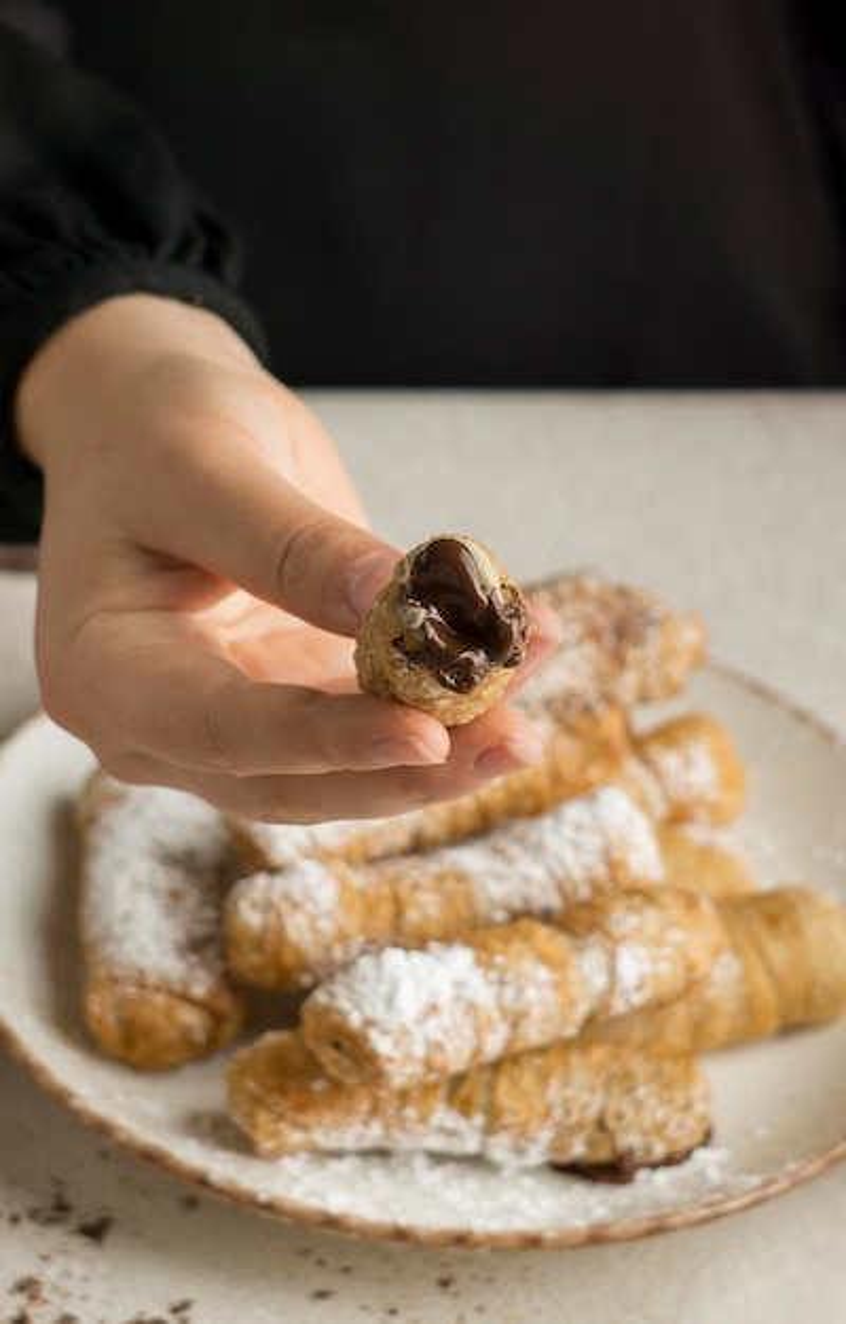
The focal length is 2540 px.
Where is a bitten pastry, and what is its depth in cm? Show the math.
Location: (483, 1107)
Endpoints: (229, 1102), (707, 1115)
Size in the image = sqrt((707 - 229)^2 + (1115 - 1102)^2) = 478 px
Physical size ≈ 10.5 cm
Depth = focal length * physical size / size in the image = 2540 * 10.5 / 478 = 55.8 cm
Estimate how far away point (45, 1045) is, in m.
0.564
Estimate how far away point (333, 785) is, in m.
0.518
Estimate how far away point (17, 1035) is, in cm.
56.1
